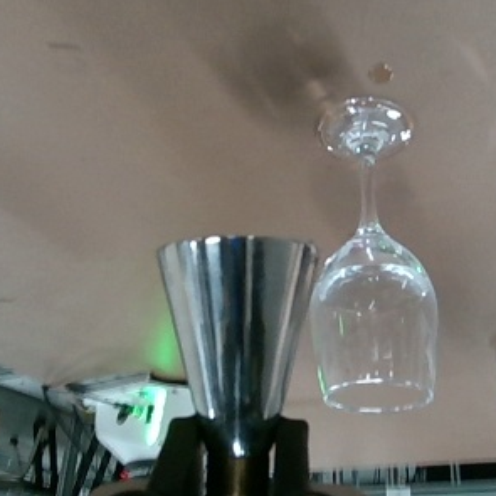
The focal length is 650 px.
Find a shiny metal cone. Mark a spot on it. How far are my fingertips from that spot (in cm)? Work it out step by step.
Where the fingertips would meet: pixel (236, 482), depth ≈ 16.4 cm
Shiny metal cone: pixel (236, 288), depth ≈ 14.2 cm
Ahead = object depth - fingertip depth = 14.2 - 16.4 = -2.2 cm
Right of the fingertips ≈ 0.1 cm
Down from the fingertips ≈ -5.1 cm
Total distance = √(ahead² + right² + down²) = √((-2.2)² + 0.1² + (-5.1)²) = 5.6 cm
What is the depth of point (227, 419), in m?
0.145
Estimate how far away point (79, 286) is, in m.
0.707
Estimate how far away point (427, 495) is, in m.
2.123
